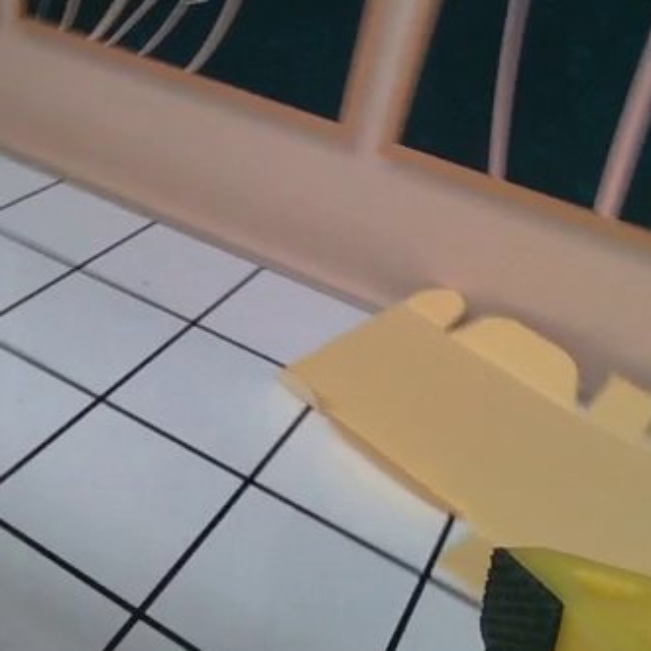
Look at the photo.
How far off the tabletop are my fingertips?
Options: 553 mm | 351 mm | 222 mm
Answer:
222 mm
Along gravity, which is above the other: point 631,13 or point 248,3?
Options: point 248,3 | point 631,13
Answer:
point 631,13
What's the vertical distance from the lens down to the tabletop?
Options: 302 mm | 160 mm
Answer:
302 mm
